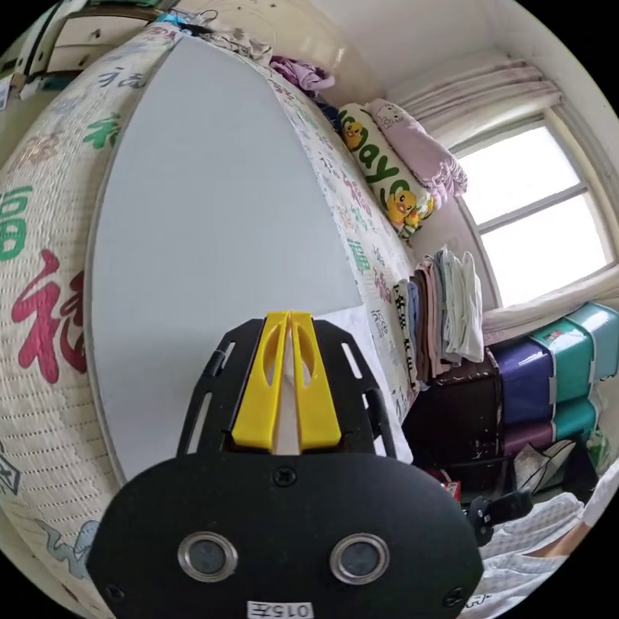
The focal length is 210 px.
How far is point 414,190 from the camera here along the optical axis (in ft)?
3.404

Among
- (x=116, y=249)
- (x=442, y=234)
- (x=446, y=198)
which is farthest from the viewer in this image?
(x=442, y=234)

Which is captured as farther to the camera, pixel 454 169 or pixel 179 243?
pixel 454 169

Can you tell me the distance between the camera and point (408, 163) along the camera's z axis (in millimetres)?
1012

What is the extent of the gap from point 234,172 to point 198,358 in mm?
273

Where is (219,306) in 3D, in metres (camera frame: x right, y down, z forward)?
(-0.087, -0.003, 0.196)

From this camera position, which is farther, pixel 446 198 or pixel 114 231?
pixel 446 198

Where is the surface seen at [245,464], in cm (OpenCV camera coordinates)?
(-1.6, 4.2, 4.7)

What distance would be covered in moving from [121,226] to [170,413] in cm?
16.5

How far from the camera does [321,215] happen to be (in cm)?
44.4

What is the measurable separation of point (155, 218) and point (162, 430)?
0.189 meters

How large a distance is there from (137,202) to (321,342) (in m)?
0.213

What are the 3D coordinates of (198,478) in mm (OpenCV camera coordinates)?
(-28, 45, 41)

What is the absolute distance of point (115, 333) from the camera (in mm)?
115

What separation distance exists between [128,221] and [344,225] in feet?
1.726

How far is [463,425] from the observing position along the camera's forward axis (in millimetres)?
917

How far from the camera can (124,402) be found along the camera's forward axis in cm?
10.6

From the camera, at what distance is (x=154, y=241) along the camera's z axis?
0.158 m

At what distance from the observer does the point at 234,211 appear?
9.80 inches

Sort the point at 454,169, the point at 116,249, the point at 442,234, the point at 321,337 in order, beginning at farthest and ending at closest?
the point at 442,234 > the point at 454,169 > the point at 116,249 > the point at 321,337

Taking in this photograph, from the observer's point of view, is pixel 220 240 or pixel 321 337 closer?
pixel 321 337

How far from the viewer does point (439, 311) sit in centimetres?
66.9

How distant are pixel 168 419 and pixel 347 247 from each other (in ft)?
1.666
